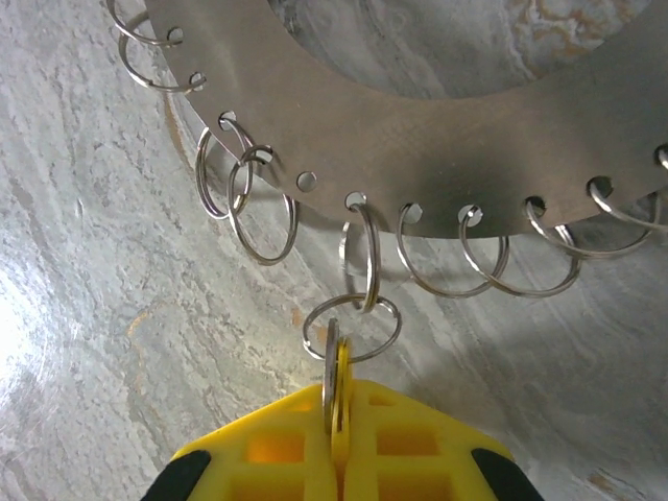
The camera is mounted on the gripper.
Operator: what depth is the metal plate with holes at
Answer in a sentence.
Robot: From the viewpoint of this photo, the metal plate with holes is 8.8 cm away.
